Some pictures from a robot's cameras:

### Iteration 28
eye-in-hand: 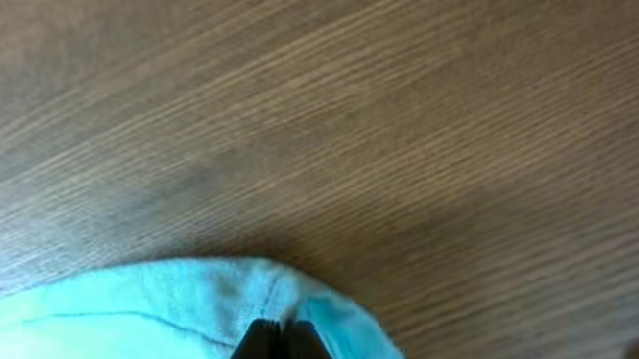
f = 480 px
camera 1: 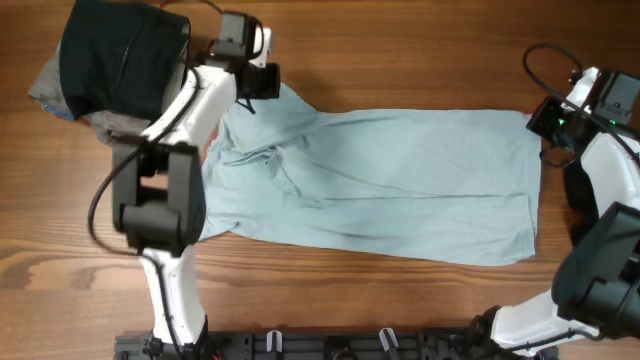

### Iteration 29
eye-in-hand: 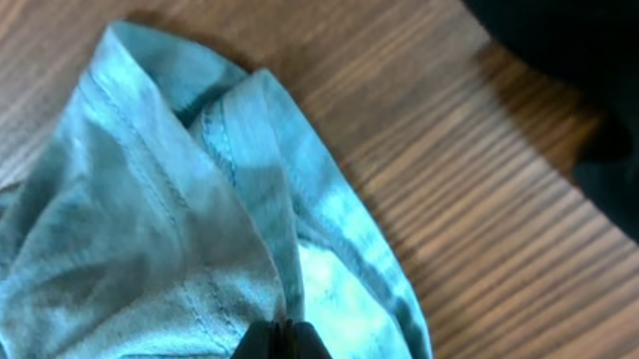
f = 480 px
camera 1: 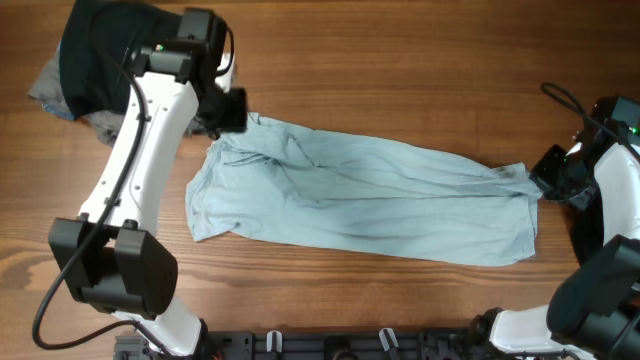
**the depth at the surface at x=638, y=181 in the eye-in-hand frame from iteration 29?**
Approx. 16.7 cm.

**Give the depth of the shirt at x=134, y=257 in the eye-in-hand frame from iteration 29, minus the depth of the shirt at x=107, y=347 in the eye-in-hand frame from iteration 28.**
-2.8 cm.

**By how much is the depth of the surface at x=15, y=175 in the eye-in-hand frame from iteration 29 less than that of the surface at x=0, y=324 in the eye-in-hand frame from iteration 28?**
4.5 cm.

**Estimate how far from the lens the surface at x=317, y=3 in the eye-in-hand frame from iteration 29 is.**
Approx. 15.1 cm.

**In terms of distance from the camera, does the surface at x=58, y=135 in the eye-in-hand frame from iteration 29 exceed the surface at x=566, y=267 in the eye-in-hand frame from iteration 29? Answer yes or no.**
No.

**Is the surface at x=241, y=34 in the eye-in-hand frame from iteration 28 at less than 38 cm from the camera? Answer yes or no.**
Yes.

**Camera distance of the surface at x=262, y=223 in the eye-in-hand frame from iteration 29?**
Approx. 15.9 cm.

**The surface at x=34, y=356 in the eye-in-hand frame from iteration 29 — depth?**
Approx. 17.8 cm.

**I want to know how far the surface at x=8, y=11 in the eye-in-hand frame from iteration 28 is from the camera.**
Approx. 22.7 cm.

